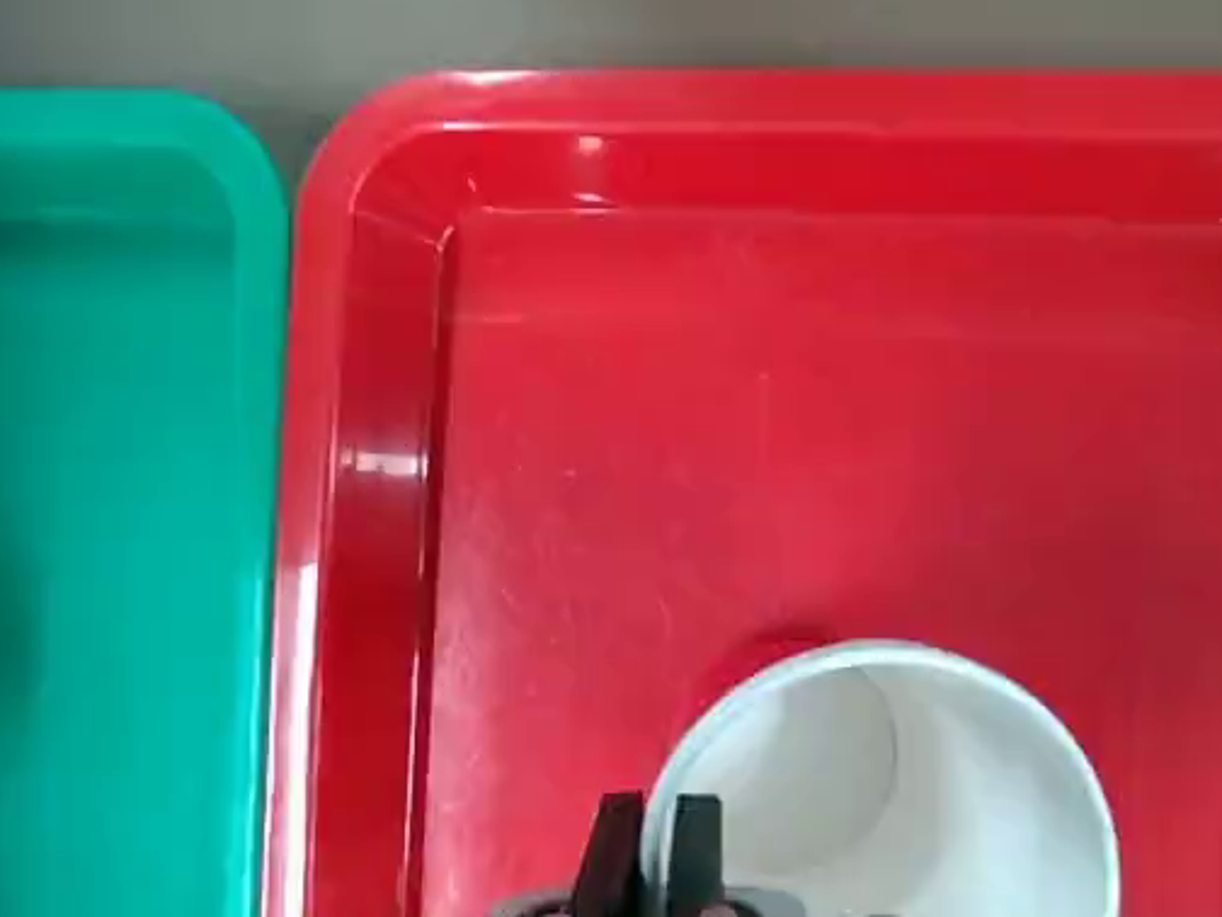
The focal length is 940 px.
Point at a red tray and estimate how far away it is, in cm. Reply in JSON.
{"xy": [1080, 382], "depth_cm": 22.4}
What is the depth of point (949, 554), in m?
0.229
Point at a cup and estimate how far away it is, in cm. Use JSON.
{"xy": [891, 779], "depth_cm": 19.2}
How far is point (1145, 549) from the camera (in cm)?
22.2
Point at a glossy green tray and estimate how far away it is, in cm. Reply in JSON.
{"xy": [110, 221], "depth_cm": 25.4}
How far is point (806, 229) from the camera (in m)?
0.231
